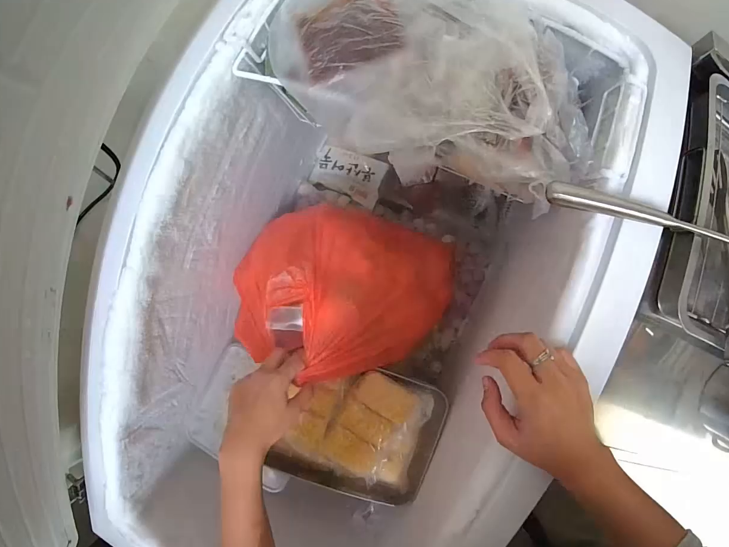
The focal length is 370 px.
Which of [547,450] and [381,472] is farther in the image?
[381,472]

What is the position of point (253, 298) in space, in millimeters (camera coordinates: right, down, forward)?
(-148, 31, 473)

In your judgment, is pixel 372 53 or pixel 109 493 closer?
pixel 372 53

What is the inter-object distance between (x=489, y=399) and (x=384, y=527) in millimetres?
419

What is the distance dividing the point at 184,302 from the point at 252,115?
0.251 metres

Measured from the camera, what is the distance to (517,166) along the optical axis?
0.280 meters

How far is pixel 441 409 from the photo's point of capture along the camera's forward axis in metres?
0.523

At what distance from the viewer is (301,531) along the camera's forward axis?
1.931 ft

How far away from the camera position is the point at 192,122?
0.312 metres

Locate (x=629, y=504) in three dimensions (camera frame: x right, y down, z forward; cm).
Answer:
(23.9, 21.2, 21.9)

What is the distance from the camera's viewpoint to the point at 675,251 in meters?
0.288

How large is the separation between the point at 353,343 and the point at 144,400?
28.9cm

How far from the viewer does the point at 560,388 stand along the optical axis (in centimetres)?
24.0

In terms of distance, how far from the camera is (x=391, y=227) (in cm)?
48.3

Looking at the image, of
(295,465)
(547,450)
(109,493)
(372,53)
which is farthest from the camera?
(295,465)

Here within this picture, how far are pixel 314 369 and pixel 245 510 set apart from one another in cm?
18.6

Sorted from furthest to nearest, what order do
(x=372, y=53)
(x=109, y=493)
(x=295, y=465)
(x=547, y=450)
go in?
(x=295, y=465) > (x=109, y=493) > (x=372, y=53) > (x=547, y=450)

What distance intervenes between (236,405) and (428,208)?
543 mm

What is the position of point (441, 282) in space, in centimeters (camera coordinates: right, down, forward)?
(10.7, 1.3, 50.5)

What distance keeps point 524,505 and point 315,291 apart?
32.8cm

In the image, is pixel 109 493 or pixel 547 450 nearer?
pixel 547 450

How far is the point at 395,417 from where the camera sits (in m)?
0.483

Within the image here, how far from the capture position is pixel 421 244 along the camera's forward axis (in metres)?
0.490
